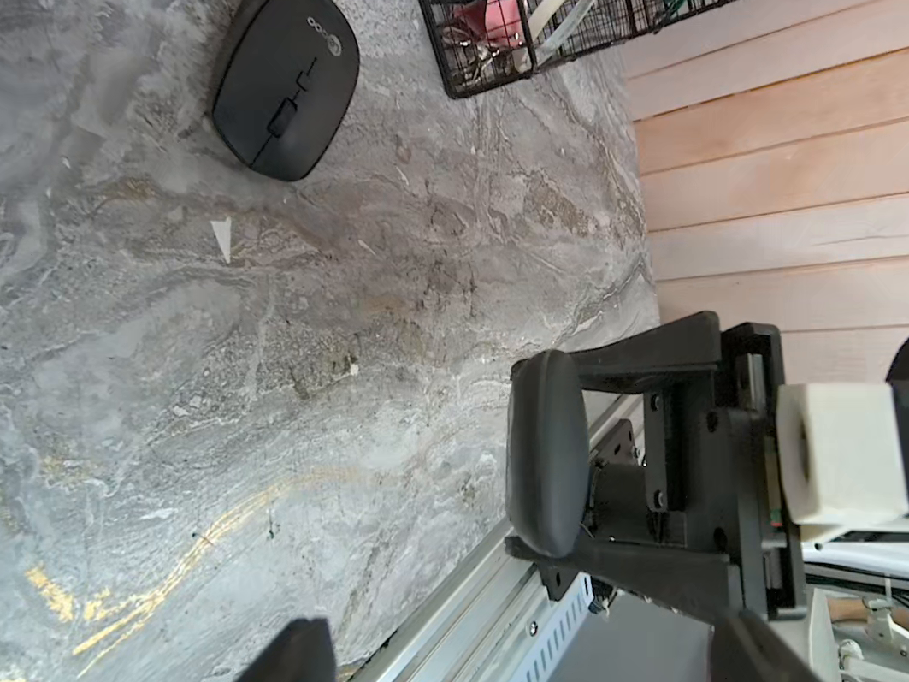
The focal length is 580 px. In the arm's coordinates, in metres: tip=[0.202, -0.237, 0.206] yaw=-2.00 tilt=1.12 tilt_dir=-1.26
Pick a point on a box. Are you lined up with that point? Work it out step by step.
Box: pixel (546, 459)
Going straight down, the gripper lands at: (55, 520)
Error right in the picture ≈ 0.049 m
Error up in the picture ≈ 0.022 m
Picture right, in the arm's axes = (cos(yaw), sin(yaw)) = (cos(-2.00), sin(-2.00)) = (-0.416, -0.909)
Picture up, in the arm's axes = (-sin(yaw), cos(yaw)) = (0.909, -0.416)
Move = error right × picture right + error up × picture up = 0.049 × (-0.416, -0.909) + 0.022 × (0.909, -0.416) = (0.000, -0.054) m
Target = tip + move = (0.202, -0.237) + (0.000, -0.054) = (0.202, -0.291) m
Length of the move = √(0.000² + (-0.054)²) = 0.054 m
Lined up (within 0.02 m)? 0.054 ≥ 0.02, so no
